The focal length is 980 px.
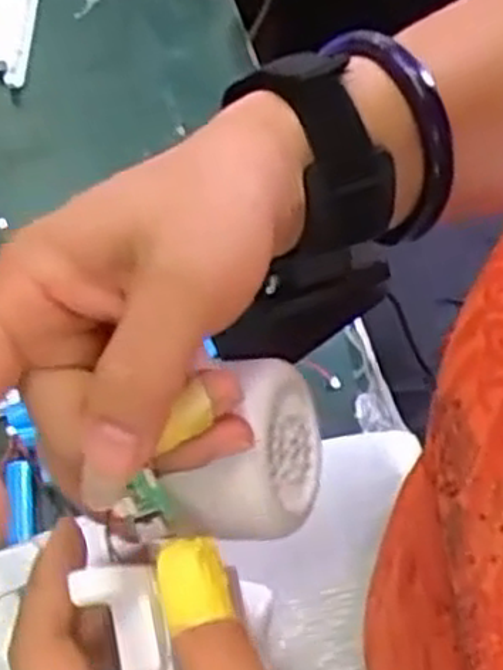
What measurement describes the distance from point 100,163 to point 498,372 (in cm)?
46.4

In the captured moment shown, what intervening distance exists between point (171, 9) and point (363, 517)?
1.325 feet

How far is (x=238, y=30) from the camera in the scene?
71.6cm

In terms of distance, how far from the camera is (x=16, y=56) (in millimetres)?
699

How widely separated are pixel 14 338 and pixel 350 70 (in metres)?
0.136

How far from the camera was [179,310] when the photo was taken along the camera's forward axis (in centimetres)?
24.5

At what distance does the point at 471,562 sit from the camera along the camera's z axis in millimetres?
253

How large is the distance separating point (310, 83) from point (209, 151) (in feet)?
0.151

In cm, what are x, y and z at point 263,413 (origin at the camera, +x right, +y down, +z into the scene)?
(0.4, 2.4, 29.6)

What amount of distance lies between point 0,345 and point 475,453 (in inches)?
5.01

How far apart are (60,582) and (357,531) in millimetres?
274

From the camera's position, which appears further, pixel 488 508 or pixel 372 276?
pixel 372 276

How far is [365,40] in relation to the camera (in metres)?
0.338

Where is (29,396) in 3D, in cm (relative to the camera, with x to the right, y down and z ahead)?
(-6.1, 1.7, 27.0)

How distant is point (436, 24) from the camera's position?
353 mm

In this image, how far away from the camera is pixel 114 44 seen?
0.717 metres

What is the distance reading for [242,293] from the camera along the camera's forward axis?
0.887ft

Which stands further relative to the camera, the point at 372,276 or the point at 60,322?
the point at 372,276

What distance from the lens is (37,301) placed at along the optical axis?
0.837 ft

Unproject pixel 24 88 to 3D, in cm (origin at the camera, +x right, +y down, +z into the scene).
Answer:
(-15.5, -16.6, 69.3)
